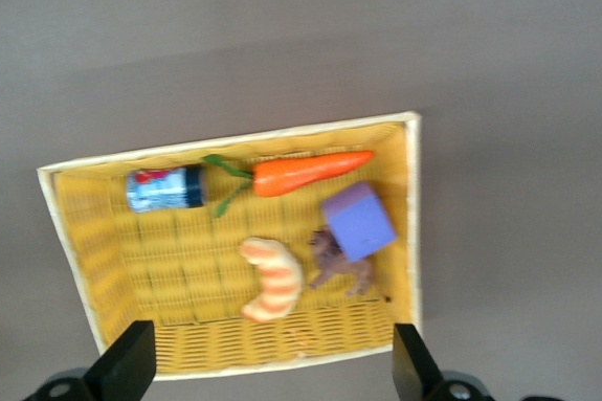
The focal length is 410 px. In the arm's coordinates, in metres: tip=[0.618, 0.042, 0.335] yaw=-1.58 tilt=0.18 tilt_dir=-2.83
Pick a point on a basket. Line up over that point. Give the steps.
Basket: at (169, 267)
Going straight down, the gripper lands at: (277, 160)
Error right in the image ≈ -0.143 m
Error up in the image ≈ -0.142 m
Image right, in the arm's axes = (cos(yaw), sin(yaw)) = (cos(-1.58), sin(-1.58)) = (-0.009, -1.000)
Image up, in the arm's axes = (-sin(yaw), cos(yaw)) = (1.000, -0.009)
Move = error right × image right + error up × image up = -0.143 × (-0.009, -1.000) + (-0.142) × (1.000, -0.009) = (-0.141, 0.144) m
New position = tip + move = (0.618, 0.042) + (-0.141, 0.144) = (0.477, 0.186) m
Length of the move = √((-0.141)² + 0.144²) = 0.202 m
Already lined up (within 0.02 m)? 0.202 ≥ 0.02, so no
